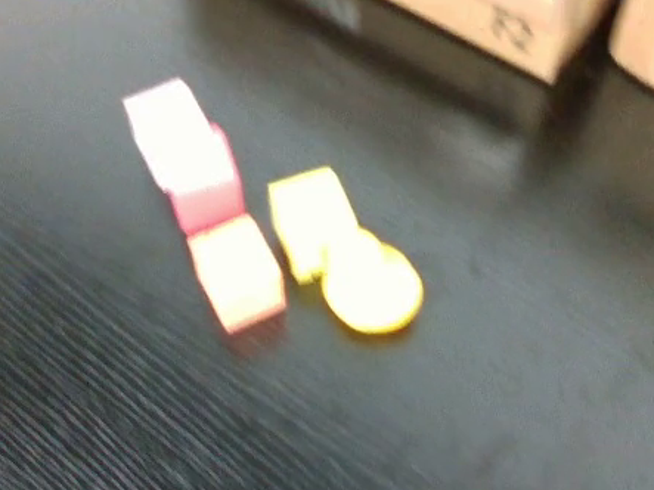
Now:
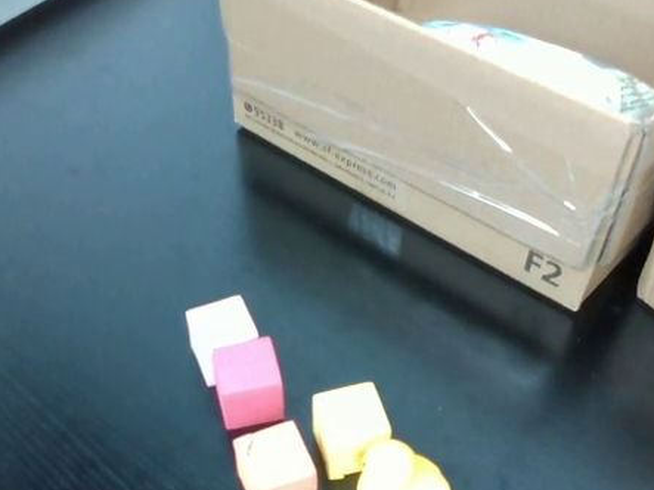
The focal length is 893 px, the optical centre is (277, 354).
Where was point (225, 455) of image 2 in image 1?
[184, 260]
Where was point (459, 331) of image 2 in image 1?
[427, 110]
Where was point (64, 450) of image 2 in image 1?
[14, 266]
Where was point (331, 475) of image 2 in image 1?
[295, 273]
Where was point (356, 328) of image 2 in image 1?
[316, 114]
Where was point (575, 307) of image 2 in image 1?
[550, 77]
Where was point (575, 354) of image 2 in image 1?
[549, 127]
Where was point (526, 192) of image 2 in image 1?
out of view
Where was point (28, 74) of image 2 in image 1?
out of view
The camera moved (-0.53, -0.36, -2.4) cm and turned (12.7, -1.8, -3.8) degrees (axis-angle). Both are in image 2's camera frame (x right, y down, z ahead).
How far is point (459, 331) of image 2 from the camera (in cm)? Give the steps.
Match in image 1: (427, 110)
Lens distortion: small
With the camera's turn undone = (427, 110) rotated by (-12.7, 1.8, 3.8) degrees = (460, 324)
Disparity in y = 324 − 331 = -7 px, too small to triangulate
Depth by eye ≈ 57.5 cm
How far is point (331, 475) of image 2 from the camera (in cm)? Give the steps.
Match in image 1: (295, 273)
Lens distortion: small
With the camera's turn undone = (295, 273) rotated by (-12.7, 1.8, 3.8) degrees = (322, 474)
Disparity in x = 322 − 331 = -9 px, too small to triangulate
Depth by eye ≈ 50.9 cm
